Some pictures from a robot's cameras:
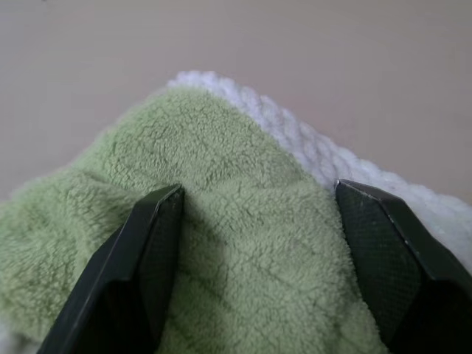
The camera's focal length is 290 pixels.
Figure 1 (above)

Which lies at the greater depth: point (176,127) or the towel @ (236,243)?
point (176,127)

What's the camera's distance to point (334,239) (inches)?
3

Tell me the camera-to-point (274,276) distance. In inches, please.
3

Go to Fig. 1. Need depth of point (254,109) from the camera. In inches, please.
4

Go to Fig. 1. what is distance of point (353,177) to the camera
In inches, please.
4

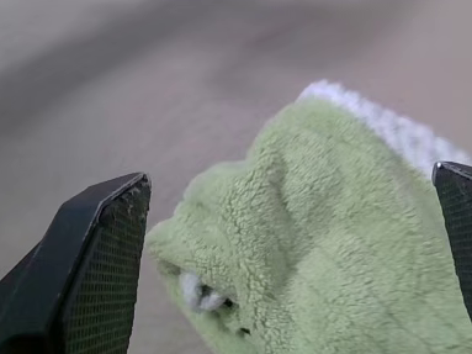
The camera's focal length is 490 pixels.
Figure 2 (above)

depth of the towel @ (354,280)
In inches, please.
6

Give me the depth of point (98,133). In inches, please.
11

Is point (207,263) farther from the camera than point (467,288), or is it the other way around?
point (207,263)

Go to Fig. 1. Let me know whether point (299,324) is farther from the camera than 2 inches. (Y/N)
Y.

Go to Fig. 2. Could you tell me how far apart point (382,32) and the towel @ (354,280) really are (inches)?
7

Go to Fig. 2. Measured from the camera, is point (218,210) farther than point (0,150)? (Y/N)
N.

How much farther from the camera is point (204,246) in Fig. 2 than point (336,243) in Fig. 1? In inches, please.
3

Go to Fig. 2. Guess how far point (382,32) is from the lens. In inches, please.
11

